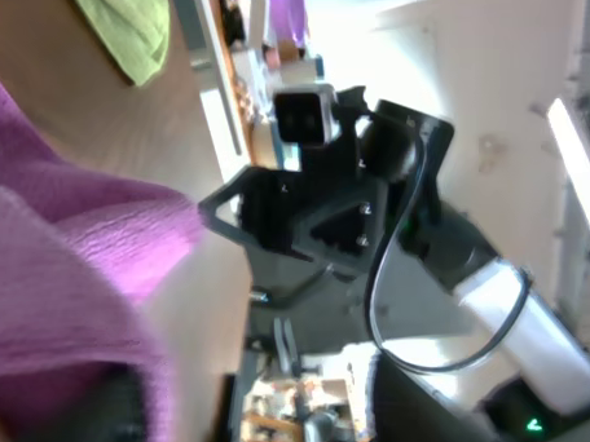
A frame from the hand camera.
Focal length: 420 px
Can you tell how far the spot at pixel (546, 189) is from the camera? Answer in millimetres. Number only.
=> 3724
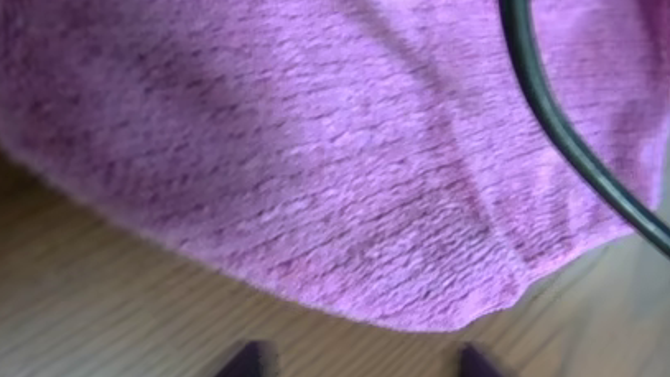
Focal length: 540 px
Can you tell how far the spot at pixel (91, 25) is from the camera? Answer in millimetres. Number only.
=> 137
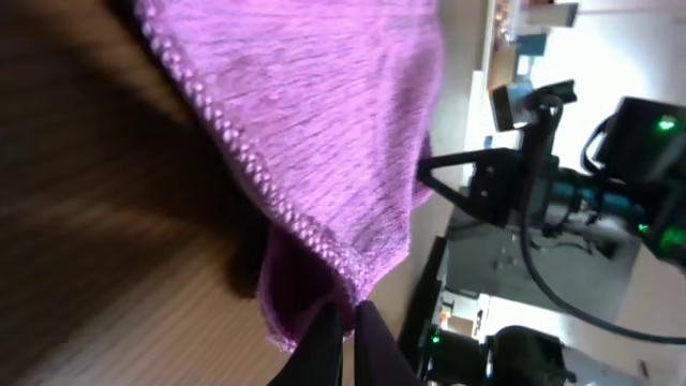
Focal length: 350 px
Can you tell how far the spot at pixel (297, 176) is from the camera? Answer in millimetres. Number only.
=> 132
